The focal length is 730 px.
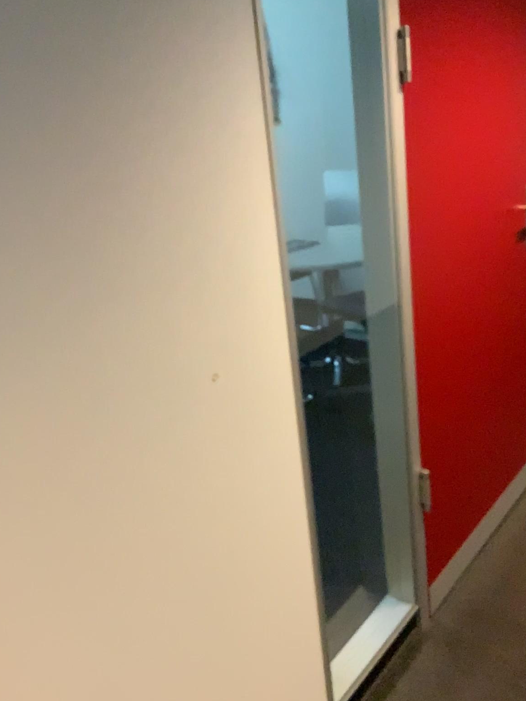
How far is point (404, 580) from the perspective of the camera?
6.93ft

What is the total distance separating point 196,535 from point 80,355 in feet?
1.43

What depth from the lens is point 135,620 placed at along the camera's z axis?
1.21 m

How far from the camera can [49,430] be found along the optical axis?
103cm

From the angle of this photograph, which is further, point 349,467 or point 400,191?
point 349,467

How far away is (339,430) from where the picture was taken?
3.44 metres

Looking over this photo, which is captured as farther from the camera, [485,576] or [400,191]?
[485,576]

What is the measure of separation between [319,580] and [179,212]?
1.56 m

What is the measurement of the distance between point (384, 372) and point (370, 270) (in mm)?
276

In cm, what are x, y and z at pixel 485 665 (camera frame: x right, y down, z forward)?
(59, 84, 197)

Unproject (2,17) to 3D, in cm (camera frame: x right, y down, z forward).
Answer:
(-32, -41, 90)

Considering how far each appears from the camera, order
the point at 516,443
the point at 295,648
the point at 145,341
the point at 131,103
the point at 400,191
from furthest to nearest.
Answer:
1. the point at 516,443
2. the point at 400,191
3. the point at 295,648
4. the point at 145,341
5. the point at 131,103

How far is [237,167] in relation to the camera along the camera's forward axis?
1.28 m

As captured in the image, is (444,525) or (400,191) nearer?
(400,191)

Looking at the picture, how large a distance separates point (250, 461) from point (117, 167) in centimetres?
62

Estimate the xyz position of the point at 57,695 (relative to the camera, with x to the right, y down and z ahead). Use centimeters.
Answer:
(-30, 51, 111)

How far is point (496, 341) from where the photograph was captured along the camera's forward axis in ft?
7.83

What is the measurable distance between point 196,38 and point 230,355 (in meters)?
0.54

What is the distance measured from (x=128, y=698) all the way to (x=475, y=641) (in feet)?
3.88

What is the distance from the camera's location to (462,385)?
7.24 feet

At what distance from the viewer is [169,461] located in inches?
48.6

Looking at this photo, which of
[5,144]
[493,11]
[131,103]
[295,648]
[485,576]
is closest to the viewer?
[5,144]

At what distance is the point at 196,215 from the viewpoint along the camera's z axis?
121cm
